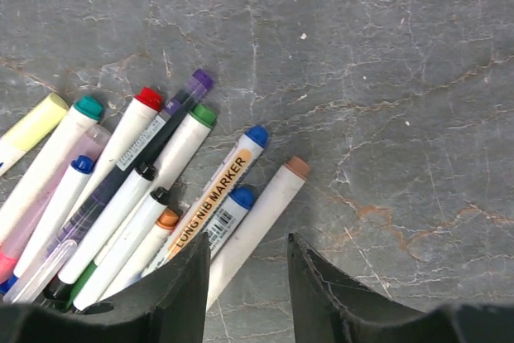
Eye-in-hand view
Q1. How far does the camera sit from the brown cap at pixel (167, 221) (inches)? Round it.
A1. 7 in.

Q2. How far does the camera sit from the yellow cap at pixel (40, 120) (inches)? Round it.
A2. 7 in.

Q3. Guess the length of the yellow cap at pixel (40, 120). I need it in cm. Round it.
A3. 3 cm.

